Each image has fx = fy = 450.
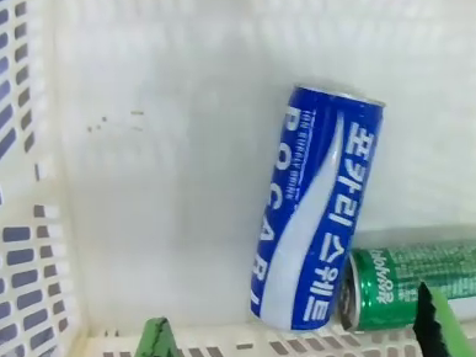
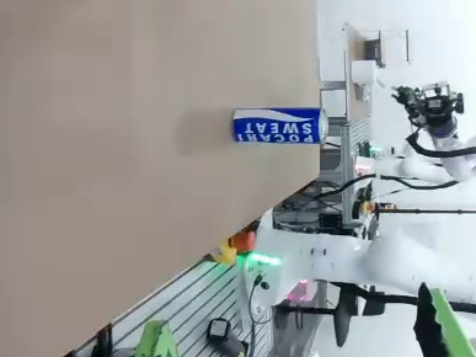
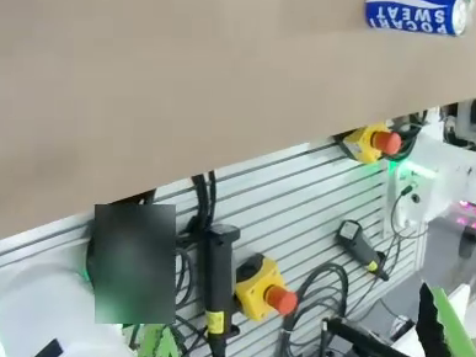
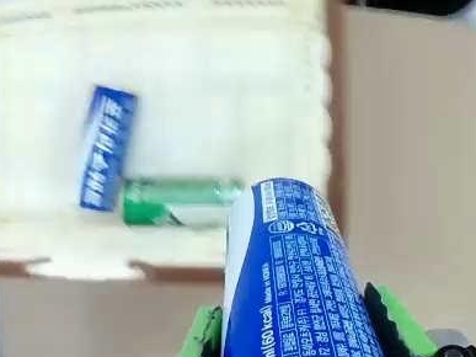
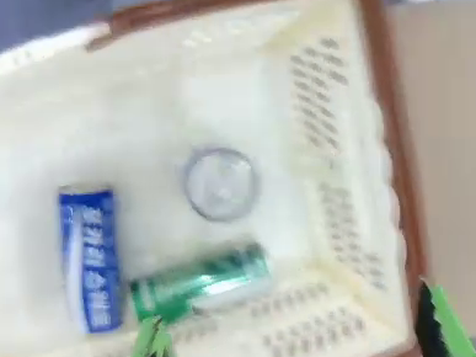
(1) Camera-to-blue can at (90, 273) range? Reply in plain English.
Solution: 0.373 meters, roughly.
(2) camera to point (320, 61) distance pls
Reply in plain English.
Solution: Approximately 0.310 meters.
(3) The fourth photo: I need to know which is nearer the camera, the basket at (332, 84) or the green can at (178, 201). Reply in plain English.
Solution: The basket sits closer.
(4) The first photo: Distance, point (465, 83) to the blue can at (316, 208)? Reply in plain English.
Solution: They're about 0.137 meters apart.
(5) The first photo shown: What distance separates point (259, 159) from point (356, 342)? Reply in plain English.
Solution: About 0.130 meters.
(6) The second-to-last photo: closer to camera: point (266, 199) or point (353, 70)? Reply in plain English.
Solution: The closer one is point (266, 199).
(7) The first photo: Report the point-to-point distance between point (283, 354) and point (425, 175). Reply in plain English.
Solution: Approximately 0.145 meters.
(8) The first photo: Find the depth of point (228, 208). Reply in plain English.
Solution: I'd estimate 0.274 meters.
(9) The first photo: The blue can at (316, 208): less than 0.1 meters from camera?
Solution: no
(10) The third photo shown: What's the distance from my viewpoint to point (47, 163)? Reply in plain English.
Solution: Its depth is about 0.351 meters.
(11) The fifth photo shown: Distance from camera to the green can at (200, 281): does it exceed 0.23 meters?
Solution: yes
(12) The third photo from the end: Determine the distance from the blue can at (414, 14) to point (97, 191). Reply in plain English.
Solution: Around 0.408 meters, point to point.
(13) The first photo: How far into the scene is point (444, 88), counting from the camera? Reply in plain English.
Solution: It's about 0.258 meters away.
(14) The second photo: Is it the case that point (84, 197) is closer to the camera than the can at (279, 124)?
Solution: yes
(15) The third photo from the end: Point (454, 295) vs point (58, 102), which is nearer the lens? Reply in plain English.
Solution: Point (58, 102) is closer to the camera.
